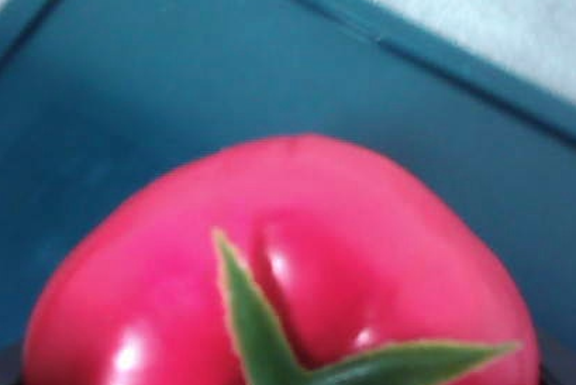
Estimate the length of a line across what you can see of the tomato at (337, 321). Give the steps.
Actual span ≈ 7.5 cm
Endpoints: (31, 321), (530, 321)
Apparent span = 530 - 31 = 499 px
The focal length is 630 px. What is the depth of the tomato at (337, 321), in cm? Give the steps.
Depth = focal length * actual span / apparent span = 630 * 7.5 / 499 = 9.5 cm
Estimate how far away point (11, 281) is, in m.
0.181
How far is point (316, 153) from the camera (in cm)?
9.7
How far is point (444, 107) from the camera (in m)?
0.196
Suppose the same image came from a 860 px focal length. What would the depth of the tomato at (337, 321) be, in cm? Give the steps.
Depth = focal length * actual span / apparent span = 860 * 7.5 / 499 = 12.9 cm
